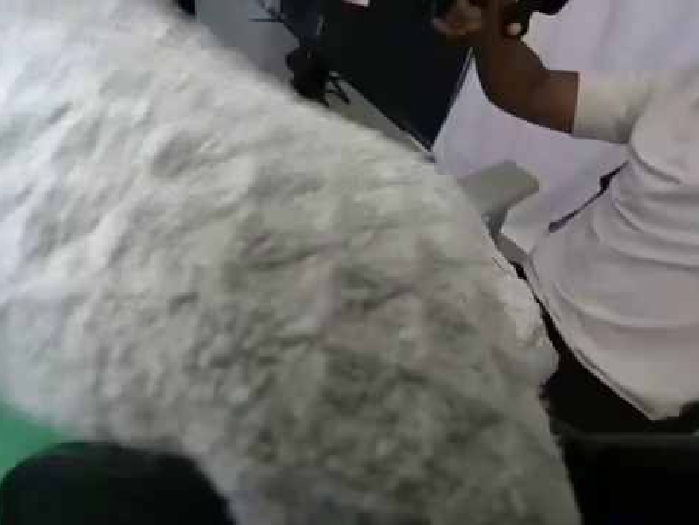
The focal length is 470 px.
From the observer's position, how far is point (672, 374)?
71.9 cm

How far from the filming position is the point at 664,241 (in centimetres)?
63.9

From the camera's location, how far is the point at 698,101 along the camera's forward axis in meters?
0.577

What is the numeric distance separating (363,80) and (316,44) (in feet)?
6.773

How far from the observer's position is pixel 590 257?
747 millimetres

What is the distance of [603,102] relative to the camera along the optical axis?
0.656 metres

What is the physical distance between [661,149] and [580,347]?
0.347 m

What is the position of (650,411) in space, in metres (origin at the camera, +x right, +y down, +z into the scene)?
(0.488, 0.242, 0.761)

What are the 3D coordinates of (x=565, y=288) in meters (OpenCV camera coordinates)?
(0.367, 0.043, 0.800)

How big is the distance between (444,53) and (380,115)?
556 millimetres

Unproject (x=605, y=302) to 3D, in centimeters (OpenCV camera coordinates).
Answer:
(40.2, 6.3, 74.1)

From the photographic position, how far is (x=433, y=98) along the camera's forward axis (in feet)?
7.778

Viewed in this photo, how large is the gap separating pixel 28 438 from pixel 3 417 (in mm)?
34

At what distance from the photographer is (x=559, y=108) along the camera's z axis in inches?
26.61

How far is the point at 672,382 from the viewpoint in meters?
0.725

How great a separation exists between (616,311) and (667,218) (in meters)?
0.173

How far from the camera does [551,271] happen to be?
834 millimetres

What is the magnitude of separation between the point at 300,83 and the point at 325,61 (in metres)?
0.061
